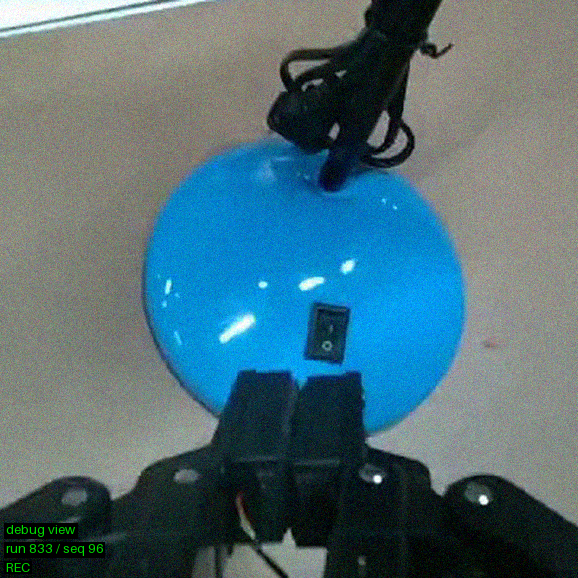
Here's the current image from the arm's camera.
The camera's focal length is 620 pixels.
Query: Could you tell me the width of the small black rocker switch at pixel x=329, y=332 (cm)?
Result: 1.4
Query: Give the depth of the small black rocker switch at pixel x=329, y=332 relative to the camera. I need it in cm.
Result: 22.7
